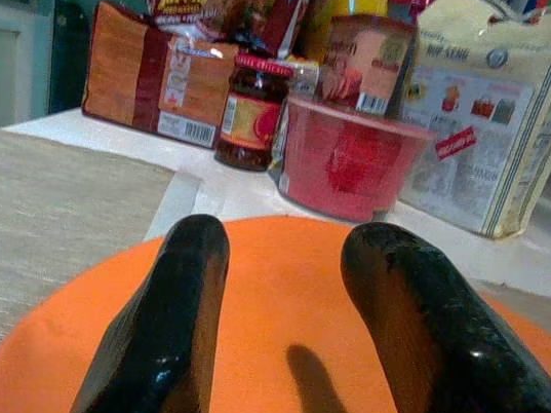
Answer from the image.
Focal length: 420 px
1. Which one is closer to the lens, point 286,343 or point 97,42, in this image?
point 286,343
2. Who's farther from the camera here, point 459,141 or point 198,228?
point 459,141
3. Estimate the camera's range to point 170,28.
about 425 mm
